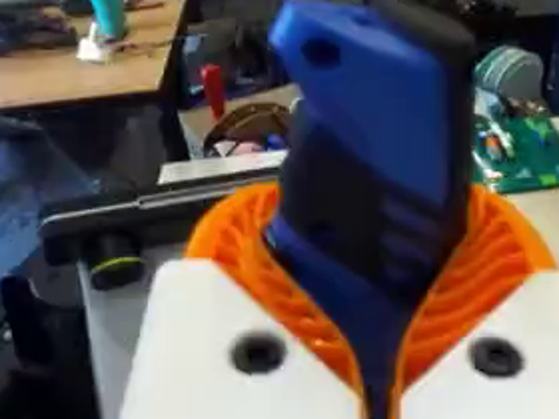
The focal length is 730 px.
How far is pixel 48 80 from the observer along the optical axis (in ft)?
5.017

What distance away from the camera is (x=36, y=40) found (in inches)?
66.90

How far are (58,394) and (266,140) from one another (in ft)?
2.728

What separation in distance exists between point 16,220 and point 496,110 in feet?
2.065

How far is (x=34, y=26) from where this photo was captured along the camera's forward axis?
171.3cm

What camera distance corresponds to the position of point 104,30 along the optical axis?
5.460 ft

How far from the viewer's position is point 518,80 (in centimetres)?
113.5

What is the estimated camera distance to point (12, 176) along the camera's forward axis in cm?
95.0

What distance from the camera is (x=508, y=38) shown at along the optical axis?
2.221 meters

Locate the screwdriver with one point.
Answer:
(368, 180)

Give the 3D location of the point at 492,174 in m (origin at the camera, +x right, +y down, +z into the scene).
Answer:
(0.244, -0.040, 0.819)

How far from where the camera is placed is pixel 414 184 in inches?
5.73

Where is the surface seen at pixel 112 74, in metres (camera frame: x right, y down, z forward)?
(-0.338, -0.278, 1.525)
